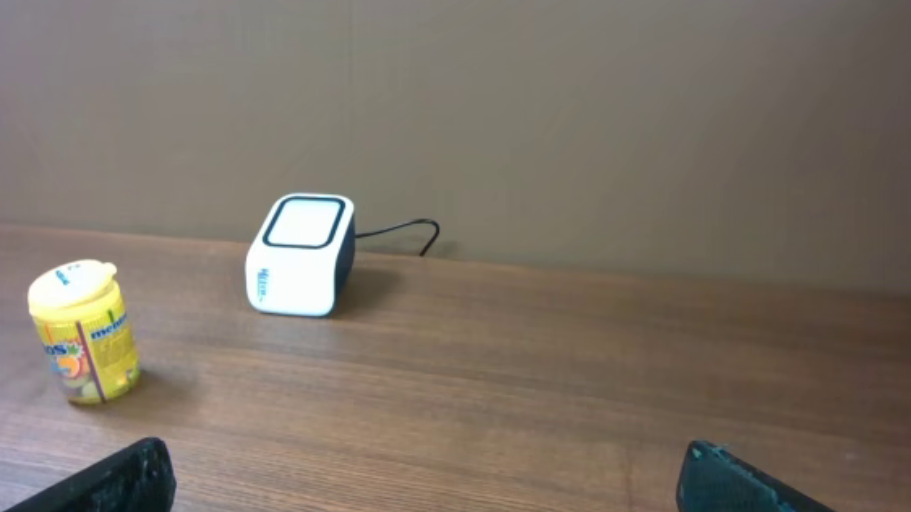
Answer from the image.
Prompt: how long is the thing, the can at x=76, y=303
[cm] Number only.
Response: 10.5

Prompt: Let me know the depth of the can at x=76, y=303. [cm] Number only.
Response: 36.2

